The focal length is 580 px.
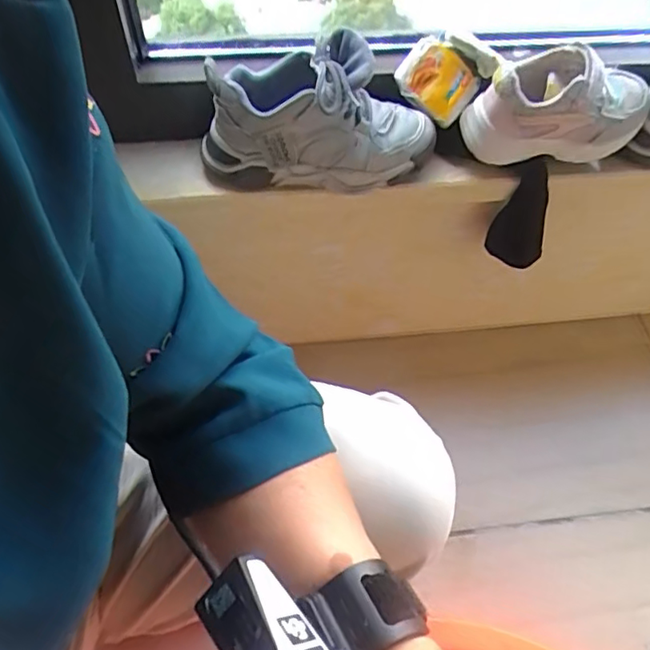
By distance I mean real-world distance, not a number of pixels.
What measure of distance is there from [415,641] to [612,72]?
1.883 ft

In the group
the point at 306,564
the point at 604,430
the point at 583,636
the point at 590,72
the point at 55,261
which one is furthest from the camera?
the point at 604,430

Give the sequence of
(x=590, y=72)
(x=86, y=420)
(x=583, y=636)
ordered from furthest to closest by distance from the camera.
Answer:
(x=583, y=636) → (x=590, y=72) → (x=86, y=420)

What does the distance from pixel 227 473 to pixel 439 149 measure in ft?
1.43

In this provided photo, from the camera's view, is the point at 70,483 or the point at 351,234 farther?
the point at 351,234

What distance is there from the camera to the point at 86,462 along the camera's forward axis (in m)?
0.21

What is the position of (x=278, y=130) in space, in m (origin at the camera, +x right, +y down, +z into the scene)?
(-0.041, -0.174, 0.515)

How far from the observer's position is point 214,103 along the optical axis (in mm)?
520

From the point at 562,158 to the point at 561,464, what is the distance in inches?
15.69

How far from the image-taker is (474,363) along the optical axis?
82.2 cm

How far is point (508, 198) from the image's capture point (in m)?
0.60

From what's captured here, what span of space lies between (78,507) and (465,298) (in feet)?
2.13

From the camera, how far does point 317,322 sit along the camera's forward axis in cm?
81.0

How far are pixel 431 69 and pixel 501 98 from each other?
3.15 inches

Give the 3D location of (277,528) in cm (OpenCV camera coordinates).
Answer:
(-2.2, 9.5, 27.0)

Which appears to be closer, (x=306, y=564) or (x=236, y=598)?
(x=236, y=598)

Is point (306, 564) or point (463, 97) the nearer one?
point (306, 564)

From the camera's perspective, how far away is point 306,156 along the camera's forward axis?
0.53 metres

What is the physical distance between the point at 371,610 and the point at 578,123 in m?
0.48

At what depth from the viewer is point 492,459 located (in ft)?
2.44

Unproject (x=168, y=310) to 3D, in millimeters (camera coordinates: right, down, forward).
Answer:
(-72, -7, 267)

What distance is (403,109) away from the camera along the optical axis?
558mm

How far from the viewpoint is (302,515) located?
268 mm
